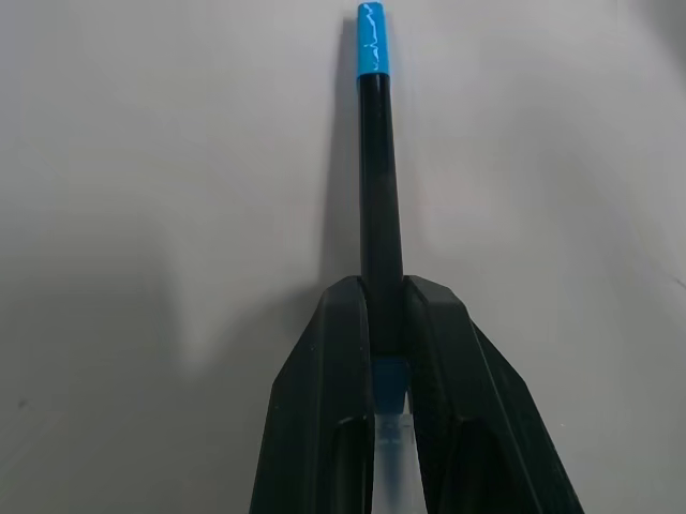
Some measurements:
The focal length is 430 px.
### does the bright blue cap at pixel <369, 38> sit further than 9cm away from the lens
yes

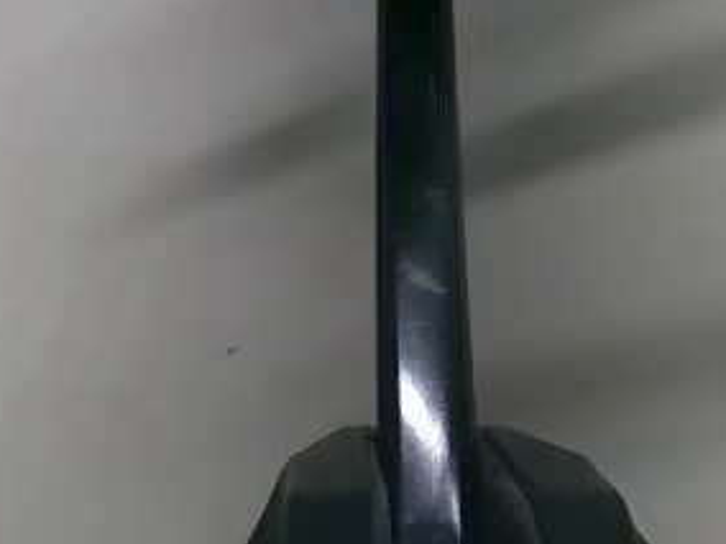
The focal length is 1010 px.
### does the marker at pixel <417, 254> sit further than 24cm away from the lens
no

